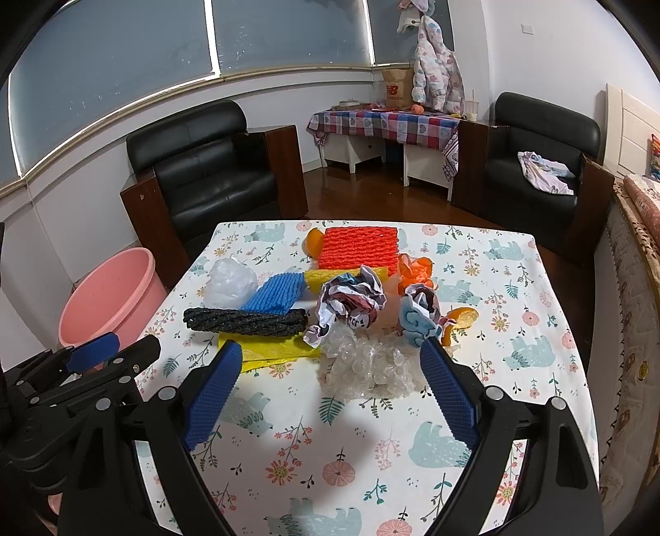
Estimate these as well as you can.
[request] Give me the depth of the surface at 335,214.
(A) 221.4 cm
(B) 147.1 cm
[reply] (B) 147.1 cm
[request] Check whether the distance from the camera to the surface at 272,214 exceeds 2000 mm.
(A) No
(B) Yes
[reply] (A) No
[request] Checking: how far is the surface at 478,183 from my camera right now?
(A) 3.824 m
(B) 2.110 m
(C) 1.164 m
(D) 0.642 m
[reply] (C) 1.164 m
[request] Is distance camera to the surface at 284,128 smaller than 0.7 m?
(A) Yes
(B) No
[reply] (B) No
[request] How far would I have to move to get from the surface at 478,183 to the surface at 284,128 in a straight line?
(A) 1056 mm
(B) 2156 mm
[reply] (A) 1056 mm
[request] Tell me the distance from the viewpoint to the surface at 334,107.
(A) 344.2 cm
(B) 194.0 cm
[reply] (B) 194.0 cm
